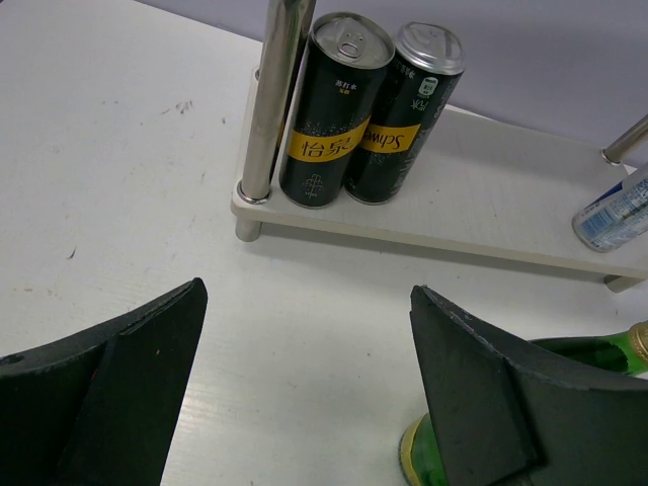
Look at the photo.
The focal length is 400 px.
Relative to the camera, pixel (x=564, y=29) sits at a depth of 49.7 centimeters.
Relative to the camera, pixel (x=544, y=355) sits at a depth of 8.3 centimeters.
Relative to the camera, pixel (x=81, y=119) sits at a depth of 41.5 centimeters.
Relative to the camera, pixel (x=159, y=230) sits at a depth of 37.5 centimeters.
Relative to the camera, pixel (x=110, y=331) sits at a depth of 9.4 centimeters.
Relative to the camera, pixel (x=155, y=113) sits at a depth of 44.4 centimeters.
